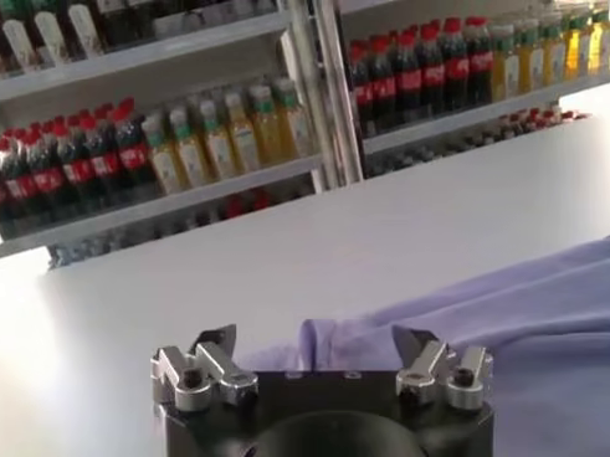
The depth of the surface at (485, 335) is 26.6 cm.
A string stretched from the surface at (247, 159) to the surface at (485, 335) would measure 89.8 cm.
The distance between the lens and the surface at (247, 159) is 108.5 cm.
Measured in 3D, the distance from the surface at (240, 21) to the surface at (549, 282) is 92.0 cm.
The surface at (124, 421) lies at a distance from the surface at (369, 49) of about 106.7 cm.
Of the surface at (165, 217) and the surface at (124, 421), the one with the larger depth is the surface at (165, 217).
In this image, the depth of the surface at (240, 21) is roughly 97.2 cm.
